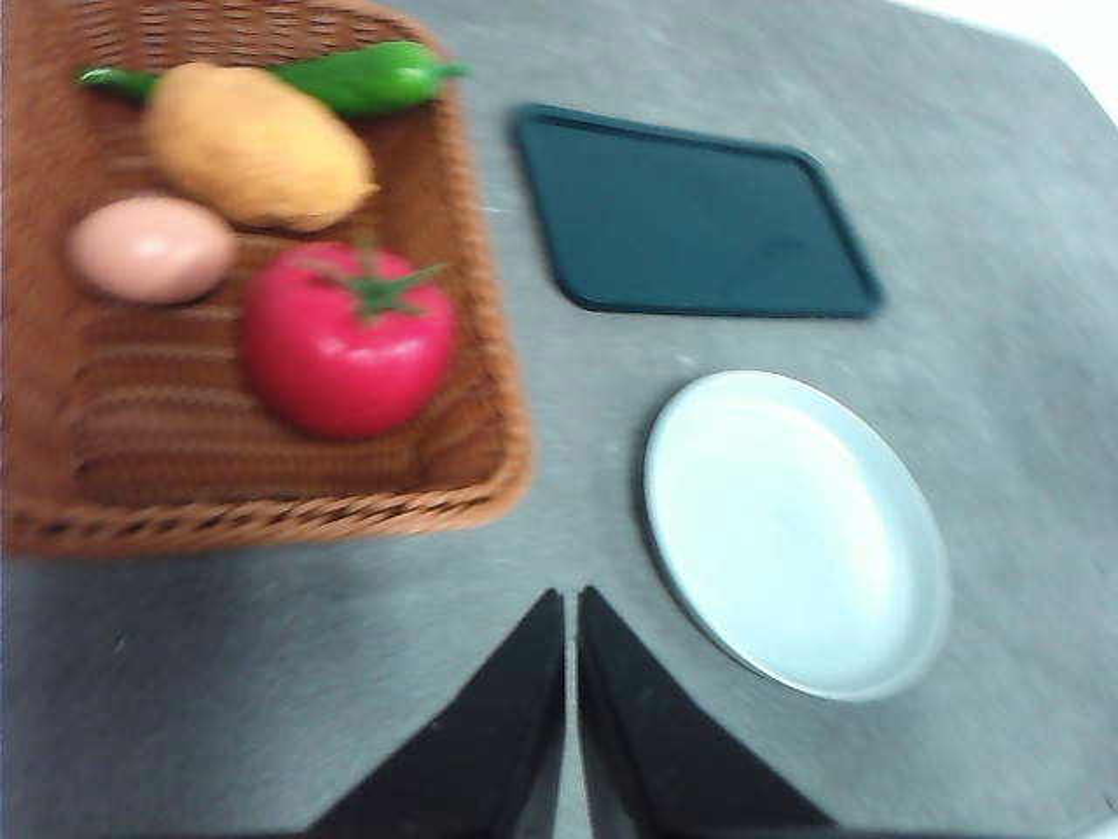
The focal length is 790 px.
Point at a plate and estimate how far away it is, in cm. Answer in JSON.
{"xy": [800, 551], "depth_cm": 43.4}
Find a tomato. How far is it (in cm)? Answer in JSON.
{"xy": [346, 332], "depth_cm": 29.4}
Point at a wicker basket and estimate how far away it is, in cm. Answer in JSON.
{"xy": [142, 450], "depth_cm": 31.5}
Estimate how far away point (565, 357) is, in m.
0.440
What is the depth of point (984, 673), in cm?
44.9
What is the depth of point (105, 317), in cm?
33.1
